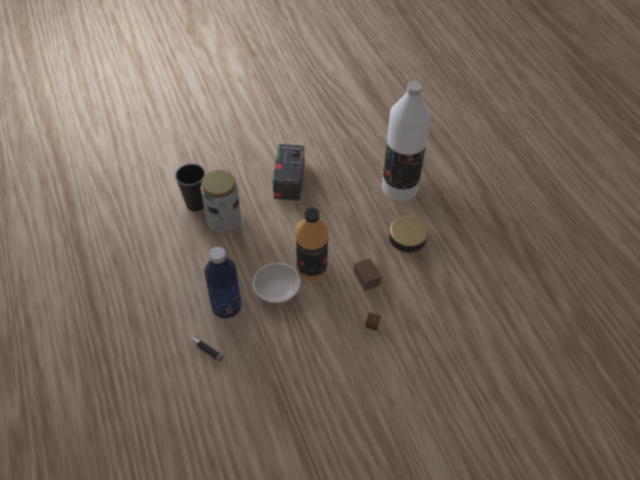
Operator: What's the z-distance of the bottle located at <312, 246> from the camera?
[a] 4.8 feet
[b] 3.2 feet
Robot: [a] 4.8 feet
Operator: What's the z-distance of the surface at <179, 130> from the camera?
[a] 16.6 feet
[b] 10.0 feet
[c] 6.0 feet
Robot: [c] 6.0 feet
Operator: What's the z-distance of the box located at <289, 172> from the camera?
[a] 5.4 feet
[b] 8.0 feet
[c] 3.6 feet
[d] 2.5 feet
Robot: [a] 5.4 feet
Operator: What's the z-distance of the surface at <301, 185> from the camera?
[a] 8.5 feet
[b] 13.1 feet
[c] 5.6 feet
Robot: [c] 5.6 feet
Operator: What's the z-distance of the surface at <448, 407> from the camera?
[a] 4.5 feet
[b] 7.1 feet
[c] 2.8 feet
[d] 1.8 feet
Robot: [a] 4.5 feet
